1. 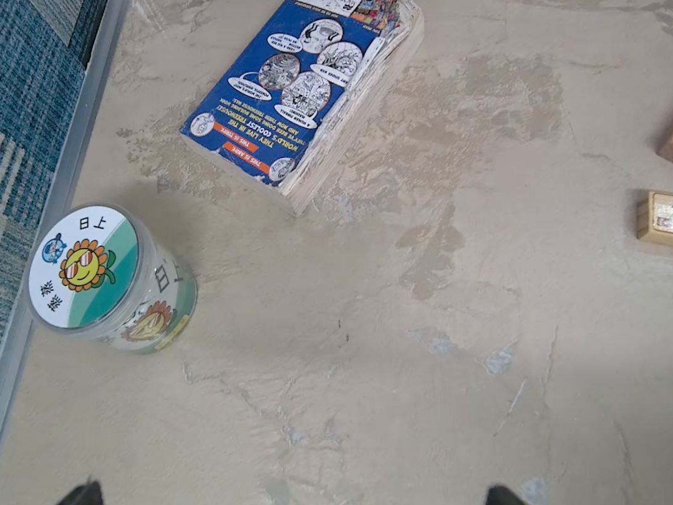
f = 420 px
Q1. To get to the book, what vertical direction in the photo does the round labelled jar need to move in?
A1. up

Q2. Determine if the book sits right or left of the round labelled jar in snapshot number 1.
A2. right

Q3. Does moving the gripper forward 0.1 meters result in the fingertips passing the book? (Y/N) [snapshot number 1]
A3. N

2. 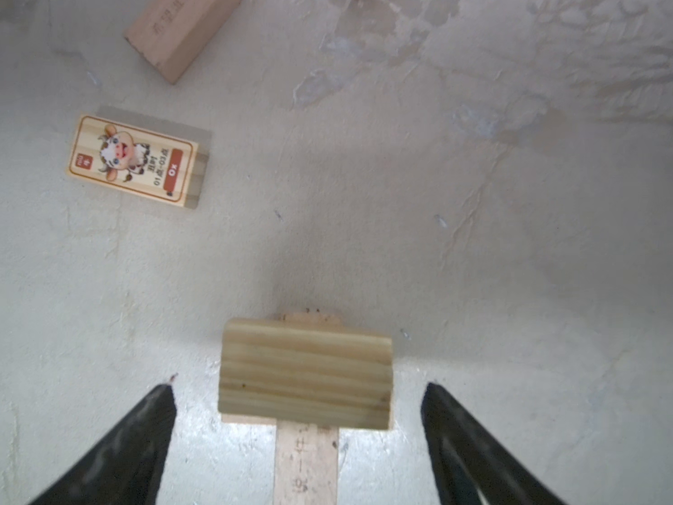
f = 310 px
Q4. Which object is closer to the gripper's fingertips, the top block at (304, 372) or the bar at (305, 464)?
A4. the top block

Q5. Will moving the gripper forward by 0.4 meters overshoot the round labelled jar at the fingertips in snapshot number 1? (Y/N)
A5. Y

